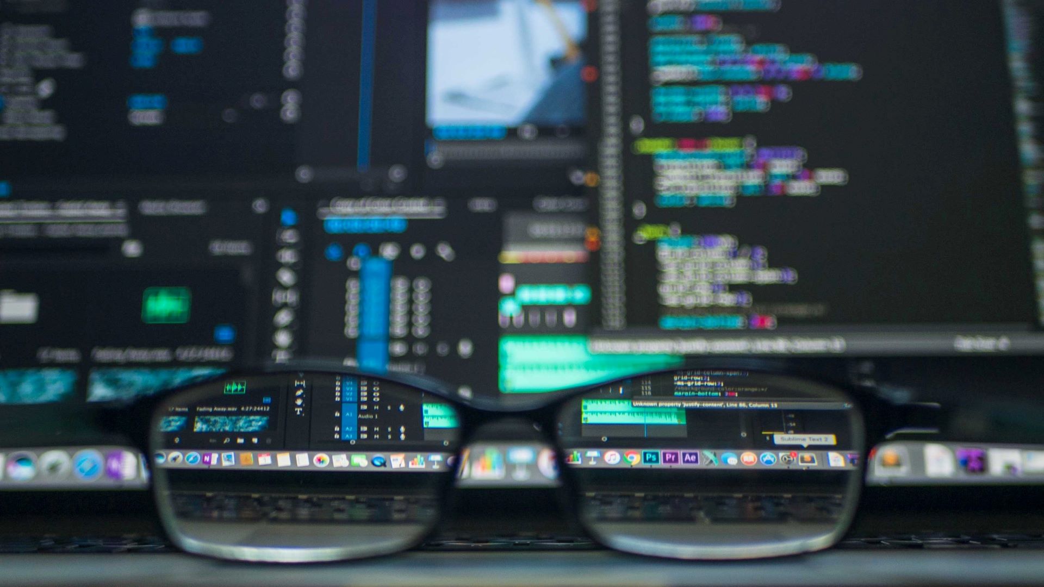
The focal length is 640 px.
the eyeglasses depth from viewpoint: 4.5 inches
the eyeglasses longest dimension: 5.5 inches
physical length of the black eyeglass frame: 5.6 inches
